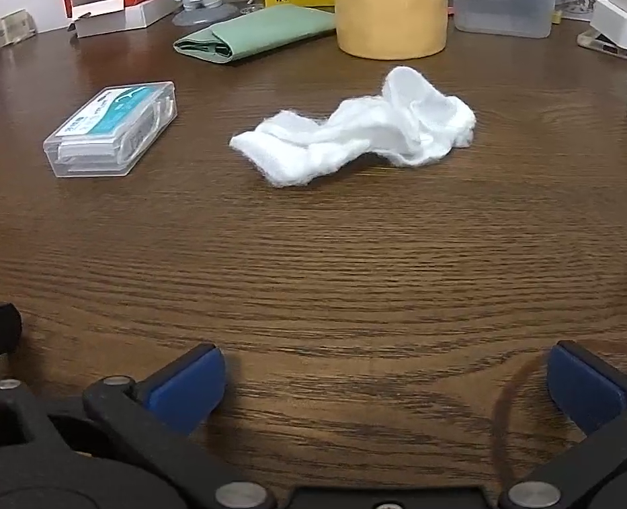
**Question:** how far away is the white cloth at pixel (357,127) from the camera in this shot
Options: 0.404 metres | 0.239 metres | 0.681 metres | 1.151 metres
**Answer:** 0.239 metres

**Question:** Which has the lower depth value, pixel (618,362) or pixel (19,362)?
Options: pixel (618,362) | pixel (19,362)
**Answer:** pixel (618,362)

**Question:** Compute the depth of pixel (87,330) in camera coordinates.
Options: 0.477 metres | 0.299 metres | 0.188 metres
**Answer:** 0.188 metres

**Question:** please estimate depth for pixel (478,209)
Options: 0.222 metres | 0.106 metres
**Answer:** 0.222 metres

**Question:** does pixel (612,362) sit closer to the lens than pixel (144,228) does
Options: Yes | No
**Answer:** Yes

